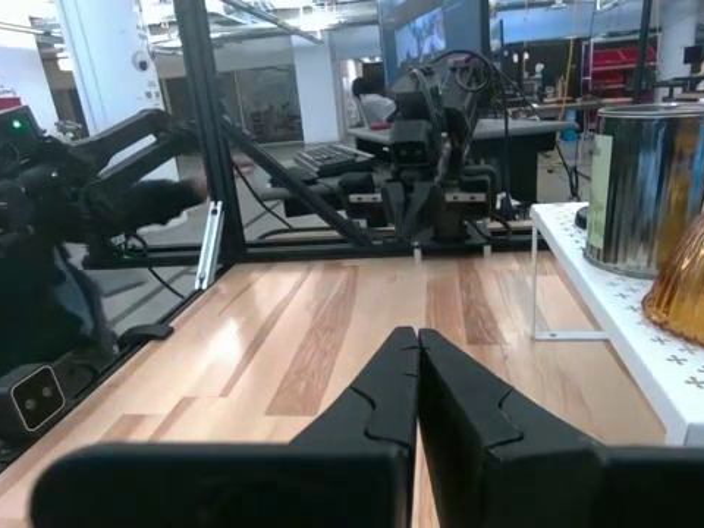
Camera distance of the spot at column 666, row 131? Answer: The camera is 0.234 meters from the spot at column 666, row 131.
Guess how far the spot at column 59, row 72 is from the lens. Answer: Somewhere near 3.929 meters.
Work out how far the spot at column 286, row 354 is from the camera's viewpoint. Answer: The depth is 0.496 meters.
